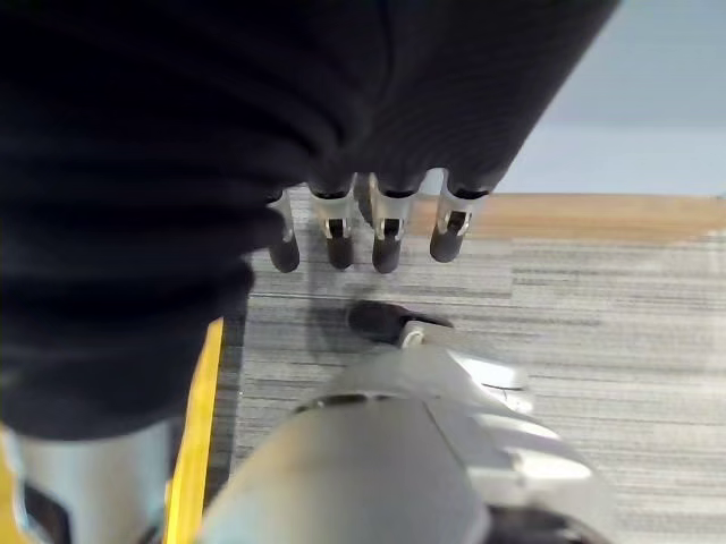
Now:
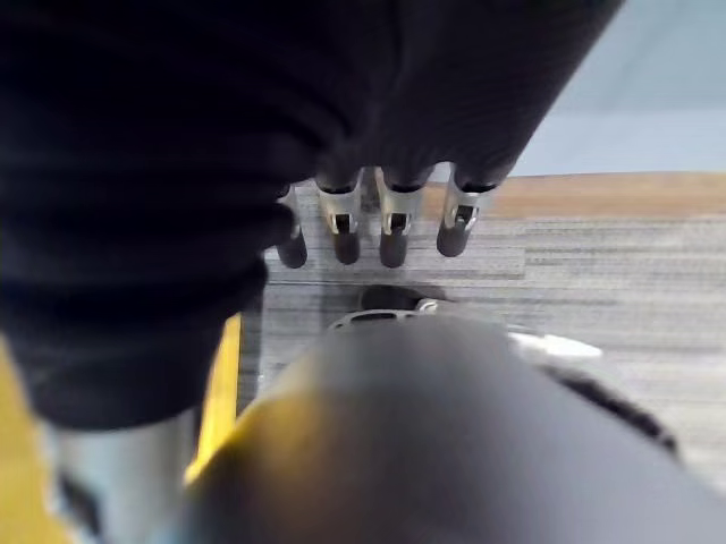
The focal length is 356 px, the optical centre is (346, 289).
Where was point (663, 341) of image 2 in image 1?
[646, 363]
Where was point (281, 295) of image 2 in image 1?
[267, 307]
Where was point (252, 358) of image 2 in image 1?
[232, 373]
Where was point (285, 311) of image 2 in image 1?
[269, 324]
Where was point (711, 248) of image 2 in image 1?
[689, 273]
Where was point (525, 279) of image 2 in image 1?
[512, 298]
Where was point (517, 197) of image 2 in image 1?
[505, 218]
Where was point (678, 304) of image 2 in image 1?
[660, 326]
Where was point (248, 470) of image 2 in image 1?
moved
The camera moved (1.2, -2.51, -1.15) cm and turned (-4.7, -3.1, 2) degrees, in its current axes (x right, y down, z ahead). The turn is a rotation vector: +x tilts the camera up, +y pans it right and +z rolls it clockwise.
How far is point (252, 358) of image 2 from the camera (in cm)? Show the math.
Match in image 1: (232, 373)
Lens distortion: small
Corrected for the turn = (232, 373) rotated by (4.7, 3.1, -2) degrees = (257, 345)
Disparity in y = 345 - 358 = -13 px
Pixels from centre = 345 - 289 = 56 px
Depth = (focal length * move down - pixels from centre * move ahead) / disparity = (356 * (-2.51) - 56 * (-1.15)) / (-13) = (-893.56 - (-64.4)) / (-13) = -829.16 / (-13) = 63.8 cm
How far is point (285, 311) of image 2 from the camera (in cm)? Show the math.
Match in image 1: (269, 324)
Lens distortion: small
Corrected for the turn = (269, 324) rotated by (4.7, 3.1, -2) degrees = (290, 297)
Disparity in y = 297 - 311 = -14 px
Pixels from centre = 297 - 289 = 8 px
Depth = (focal length * move down - pixels from centre * move ahead) / disparity = (356 * (-2.51) - 8 * (-1.15)) / (-14) = (-893.56 - (-9.2)) / (-14) = -884.36 / (-14) = 63.2 cm
